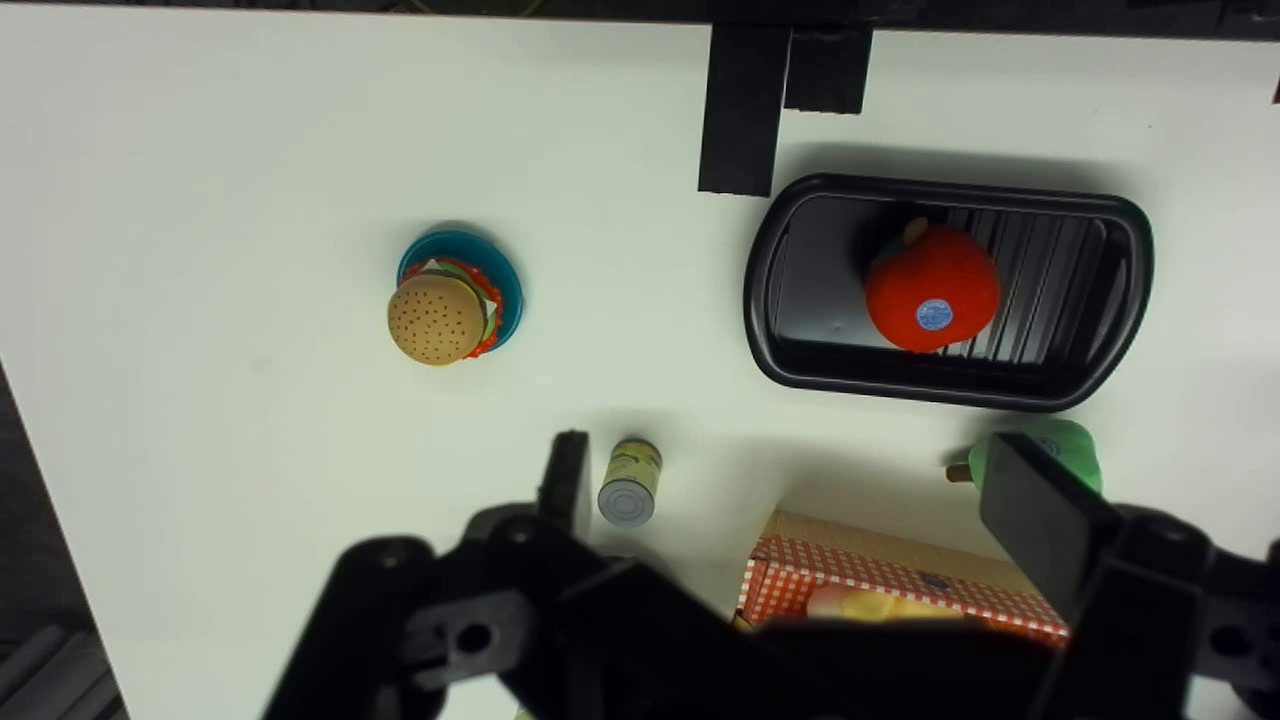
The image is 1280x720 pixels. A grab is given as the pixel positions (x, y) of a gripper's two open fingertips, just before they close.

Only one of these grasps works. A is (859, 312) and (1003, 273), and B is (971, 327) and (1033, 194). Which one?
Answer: A

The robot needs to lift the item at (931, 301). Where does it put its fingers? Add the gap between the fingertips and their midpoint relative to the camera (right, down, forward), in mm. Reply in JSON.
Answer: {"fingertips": [[868, 330], [994, 249]], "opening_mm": 90, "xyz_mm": [184, -46, 473]}

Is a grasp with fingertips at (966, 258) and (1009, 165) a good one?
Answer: No

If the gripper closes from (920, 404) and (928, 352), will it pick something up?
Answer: Yes

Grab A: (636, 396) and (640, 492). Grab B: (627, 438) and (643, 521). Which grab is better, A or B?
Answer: B

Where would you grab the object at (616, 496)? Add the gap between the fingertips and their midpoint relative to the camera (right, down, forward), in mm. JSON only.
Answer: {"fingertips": [[597, 481], [671, 481]], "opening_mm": 58, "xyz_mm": [-7, 94, 576]}

